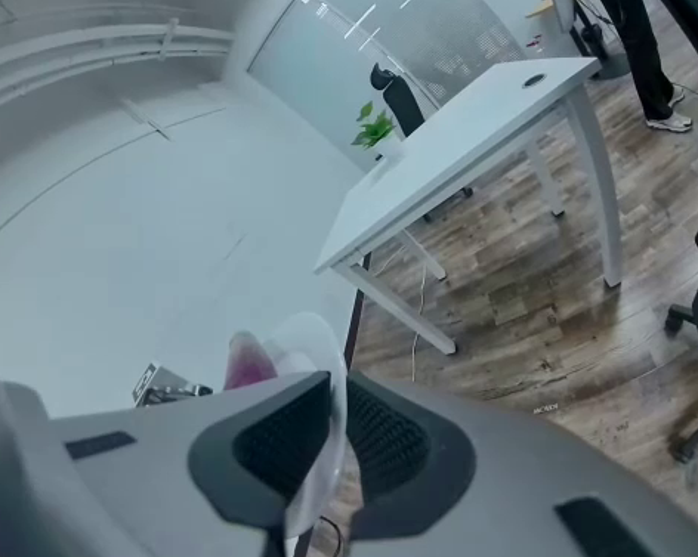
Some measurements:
* **distant one of pixel (473, 380), pixel (374, 209):** pixel (473, 380)
* **estimated 3D distance, pixel (212, 114) to pixel (374, 209):** 218.1 cm
* **pixel (212, 114) range from camera:** 162.3 cm
* **pixel (432, 83) z-depth:** 172.5 cm
* **pixel (473, 380) ↔ pixel (158, 309) distance:** 149.1 cm
* **deeper object, pixel (493, 390) vs pixel (158, 309):** pixel (158, 309)
* **true distance pixel (422, 105) to pixel (432, 83):** 25.7 cm
